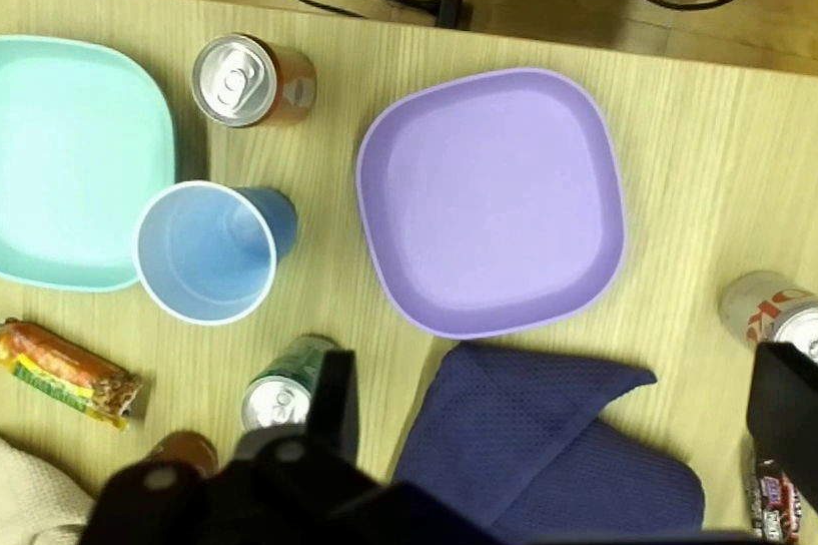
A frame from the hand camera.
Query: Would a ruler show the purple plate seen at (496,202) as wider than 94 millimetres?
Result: Yep
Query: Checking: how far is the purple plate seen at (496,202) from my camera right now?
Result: 547 millimetres
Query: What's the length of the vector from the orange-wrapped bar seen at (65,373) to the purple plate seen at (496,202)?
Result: 366 millimetres
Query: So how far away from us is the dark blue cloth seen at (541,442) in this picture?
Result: 545 millimetres
